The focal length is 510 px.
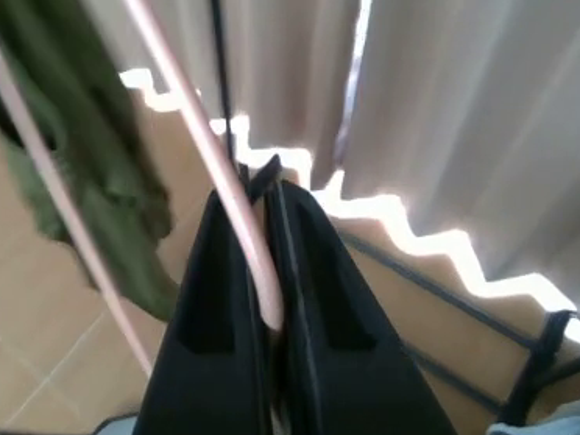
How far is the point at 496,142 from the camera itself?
90.8 centimetres

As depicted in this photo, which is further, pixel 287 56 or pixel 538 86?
pixel 287 56

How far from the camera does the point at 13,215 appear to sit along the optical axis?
129.4cm

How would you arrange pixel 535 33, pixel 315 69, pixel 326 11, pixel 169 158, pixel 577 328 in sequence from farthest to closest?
pixel 169 158 → pixel 577 328 → pixel 315 69 → pixel 326 11 → pixel 535 33

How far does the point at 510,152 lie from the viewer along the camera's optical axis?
0.912m

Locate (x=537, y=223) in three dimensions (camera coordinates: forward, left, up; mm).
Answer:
(944, -425, -11)

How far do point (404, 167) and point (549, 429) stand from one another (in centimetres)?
57.9

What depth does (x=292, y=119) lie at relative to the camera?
1.218 metres

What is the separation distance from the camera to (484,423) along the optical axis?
1.077 meters

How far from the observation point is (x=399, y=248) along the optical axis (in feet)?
4.134

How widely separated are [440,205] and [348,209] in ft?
0.826

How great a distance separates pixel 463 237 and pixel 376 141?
31.8 centimetres

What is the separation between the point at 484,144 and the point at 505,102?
0.355ft

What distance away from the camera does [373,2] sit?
0.773 m

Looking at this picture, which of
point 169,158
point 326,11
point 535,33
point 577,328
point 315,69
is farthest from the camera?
point 169,158

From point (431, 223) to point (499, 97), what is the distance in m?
0.410

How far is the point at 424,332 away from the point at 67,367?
2.666 ft

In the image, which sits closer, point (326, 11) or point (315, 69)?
point (326, 11)

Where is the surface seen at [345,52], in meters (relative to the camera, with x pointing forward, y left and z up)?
(0.887, -0.092, 0.282)

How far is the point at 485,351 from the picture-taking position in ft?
3.771

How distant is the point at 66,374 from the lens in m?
1.116

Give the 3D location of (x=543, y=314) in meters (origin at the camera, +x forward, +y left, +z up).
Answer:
(1.182, -0.545, -0.210)

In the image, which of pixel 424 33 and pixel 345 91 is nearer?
pixel 424 33
